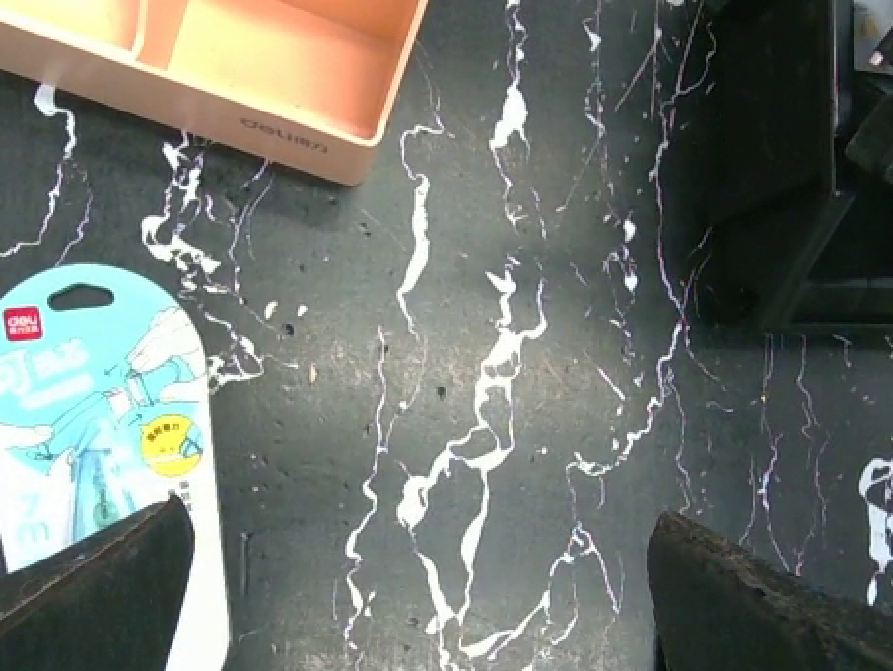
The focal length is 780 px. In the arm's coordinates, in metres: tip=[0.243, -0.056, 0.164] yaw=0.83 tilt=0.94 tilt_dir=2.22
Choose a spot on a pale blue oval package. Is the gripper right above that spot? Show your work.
Pale blue oval package: pixel (105, 458)
Where the gripper would land: (328, 490)
Gap right in the image ≈ -0.081 m
Gap up in the image ≈ 0.011 m
Image right, in the arm's axes = (cos(yaw), sin(yaw)) = (cos(0.83), sin(0.83)) = (0.675, 0.738)
Image up, in the arm's axes = (-sin(yaw), cos(yaw)) = (-0.738, 0.675)
Move = gap right * image right + gap up * image up = -0.081 * (0.675, 0.738) + 0.011 * (-0.738, 0.675) = (-0.063, -0.052) m
Target = tip + move = (0.243, -0.056) + (-0.063, -0.052) = (0.180, -0.108) m
Length of the move = sqrt((-0.063)^2 + (-0.052)^2) = 0.082 m
Lined up (within 0.02 m)? 0.082 >= 0.02, so no
